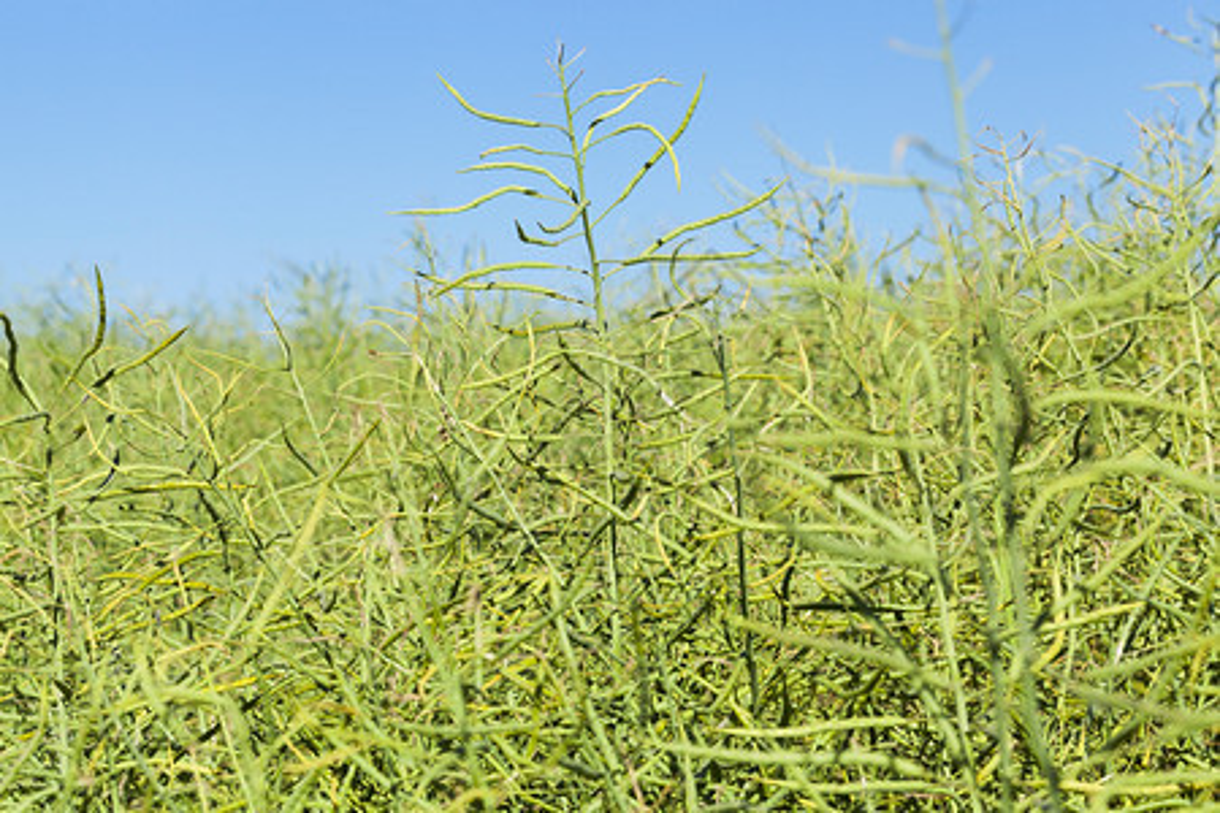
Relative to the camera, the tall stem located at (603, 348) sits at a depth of 96.1 centimeters.
